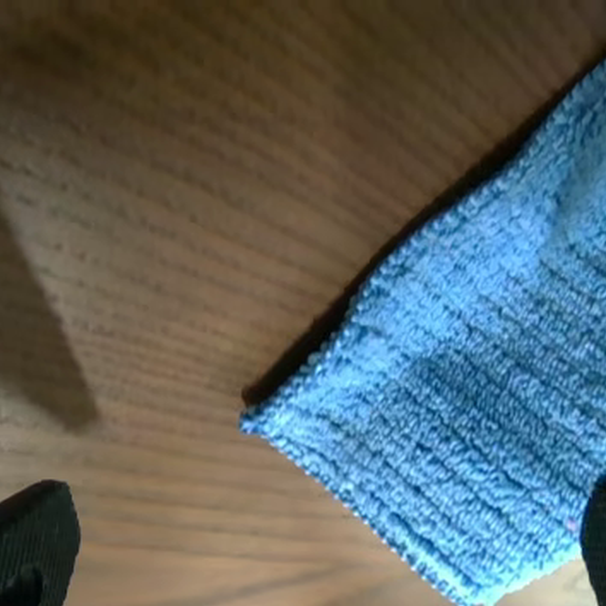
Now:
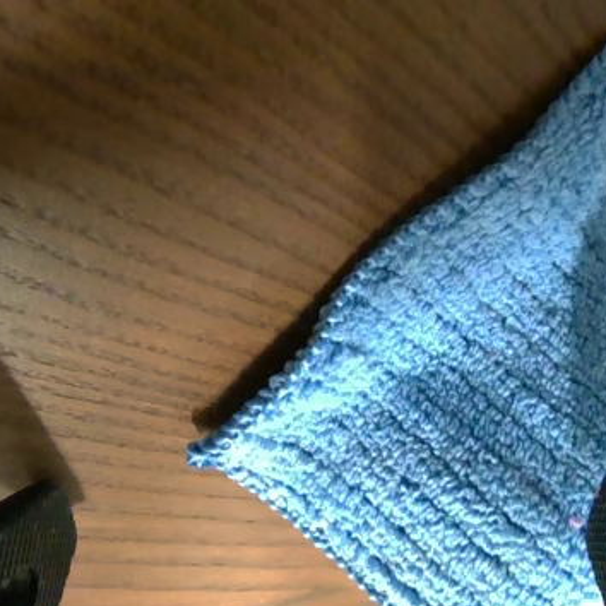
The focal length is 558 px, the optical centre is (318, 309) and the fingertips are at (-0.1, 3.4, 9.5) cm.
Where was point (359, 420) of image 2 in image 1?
[380, 396]
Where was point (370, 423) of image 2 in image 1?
[389, 398]
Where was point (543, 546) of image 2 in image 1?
[538, 499]
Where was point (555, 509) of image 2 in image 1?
[547, 467]
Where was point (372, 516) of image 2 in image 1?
[392, 477]
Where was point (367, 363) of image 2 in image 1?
[387, 346]
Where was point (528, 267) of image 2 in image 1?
[519, 265]
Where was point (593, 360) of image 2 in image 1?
[575, 342]
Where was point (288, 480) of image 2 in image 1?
[320, 447]
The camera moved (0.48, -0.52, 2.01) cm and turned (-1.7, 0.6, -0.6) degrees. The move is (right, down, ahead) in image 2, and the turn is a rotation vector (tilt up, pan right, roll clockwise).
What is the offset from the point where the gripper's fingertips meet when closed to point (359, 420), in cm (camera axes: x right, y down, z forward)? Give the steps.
Same point in image 1: (380, 396)
Lens distortion: small
Corrected for the turn = (380, 396) rotated by (1.7, -0.6, 0.6) degrees = (373, 380)
Disparity in y = 380 - 420 = -40 px
Pixels from centre = 380 - 309 = 71 px
Depth = (focal length * move down - pixels from centre * move ahead) / disparity = (558 * (-0.52) - 71 * 2.01) / (-40) = (-290.16 - 142.71) / (-40) = -432.87 / (-40) = 10.8 cm
Right of the camera = (x - centre x) * depth / focal length = (359 - 318) * 10.8 / 558 = 0.8 cm
Down from the camera = (y - centre y) * depth / focal length = (420 - 309) * 10.8 / 558 = 2.1 cm
Offset = (right, down, depth) - fingertips = (0.8, 2.1, 10.8) - (-0.1, 3.4, 9.5) = (0.9, -1.3, 1.3) cm
Is that point where the fingertips would close? no
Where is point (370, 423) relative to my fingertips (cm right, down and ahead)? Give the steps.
Same point in image 1: (389, 398)
Lens distortion: small
Corrected for the turn = (389, 398) rotated by (1.7, -0.6, 0.6) degrees = (382, 382)
Disparity in y = 382 - 423 = -41 px
Pixels from centre = 382 - 309 = 73 px
Depth = (focal length * move down - pixels from centre * move ahead) / disparity = (558 * (-0.52) - 73 * 2.01) / (-41) = (-290.16 - 146.73) / (-41) = -436.89 / (-41) = 10.7 cm
Right of the camera = (x - centre x) * depth / focal length = (370 - 318) * 10.7 / 558 = 1.0 cm
Down from the camera = (y - centre y) * depth / focal length = (423 - 309) * 10.7 / 558 = 2.2 cm
Offset = (right, down, depth) - fingertips = (1.0, 2.2, 10.7) - (-0.1, 3.4, 9.5) = (1.1, -1.2, 1.2) cm
Is that point where the fingertips would close? no
